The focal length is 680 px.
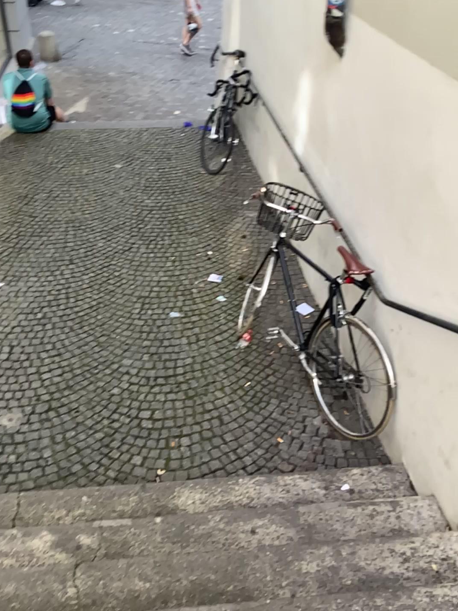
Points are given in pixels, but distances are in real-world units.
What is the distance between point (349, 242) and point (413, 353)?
1.17 m

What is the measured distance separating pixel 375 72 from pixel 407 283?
45.7 inches

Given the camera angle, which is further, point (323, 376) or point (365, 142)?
point (323, 376)

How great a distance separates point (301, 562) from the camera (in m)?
2.61

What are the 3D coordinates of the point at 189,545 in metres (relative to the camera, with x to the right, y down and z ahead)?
(-0.15, 0.95, 2.76)

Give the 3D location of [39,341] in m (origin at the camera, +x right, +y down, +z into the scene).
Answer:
(-1.22, 0.23, 4.46)

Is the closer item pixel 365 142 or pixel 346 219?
pixel 365 142

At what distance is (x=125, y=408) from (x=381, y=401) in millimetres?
1445

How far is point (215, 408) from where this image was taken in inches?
156

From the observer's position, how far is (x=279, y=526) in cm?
290

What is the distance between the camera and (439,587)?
7.93 feet

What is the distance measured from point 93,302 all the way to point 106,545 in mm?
2310

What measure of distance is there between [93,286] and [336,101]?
2.18 m

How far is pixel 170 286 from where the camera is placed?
5004 millimetres

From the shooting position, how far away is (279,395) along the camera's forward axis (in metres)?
4.08

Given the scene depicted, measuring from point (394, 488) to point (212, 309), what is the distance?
201 cm

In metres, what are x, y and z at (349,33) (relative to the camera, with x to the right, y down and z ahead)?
(0.71, -1.61, 3.88)

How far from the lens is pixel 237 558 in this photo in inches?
104

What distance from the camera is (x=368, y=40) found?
356 centimetres

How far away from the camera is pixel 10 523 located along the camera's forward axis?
3037mm

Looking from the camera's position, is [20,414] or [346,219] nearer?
[20,414]
